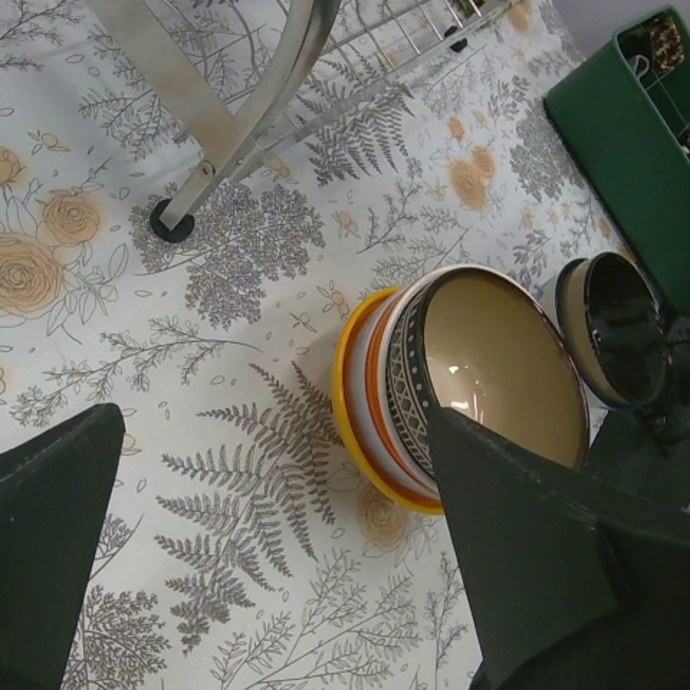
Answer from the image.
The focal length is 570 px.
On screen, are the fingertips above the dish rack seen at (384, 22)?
No.
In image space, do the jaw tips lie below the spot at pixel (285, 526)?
No.
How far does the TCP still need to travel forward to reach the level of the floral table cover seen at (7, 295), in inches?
About 3.9 inches.
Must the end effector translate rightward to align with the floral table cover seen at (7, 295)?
No.
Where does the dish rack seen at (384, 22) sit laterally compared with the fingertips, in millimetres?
87 millimetres to the right.
